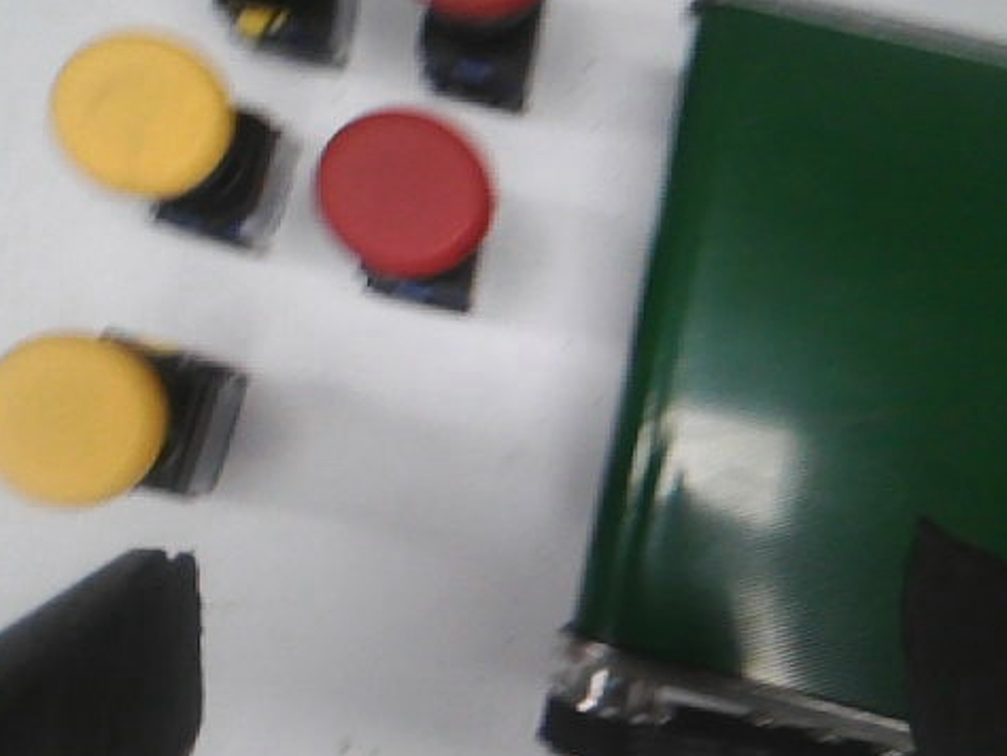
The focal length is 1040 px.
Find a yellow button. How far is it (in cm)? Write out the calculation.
Location: (73, 406)
Endpoints: (72, 336), (72, 504)
Size in the image = 504 - 336 = 168 px
Physical size ≈ 3.5 cm
Depth = focal length · physical size / size in the image = 1040 · 3.5 / 168 = 21.7 cm
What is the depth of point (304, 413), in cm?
29.0
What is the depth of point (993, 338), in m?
0.227
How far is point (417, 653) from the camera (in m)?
0.288
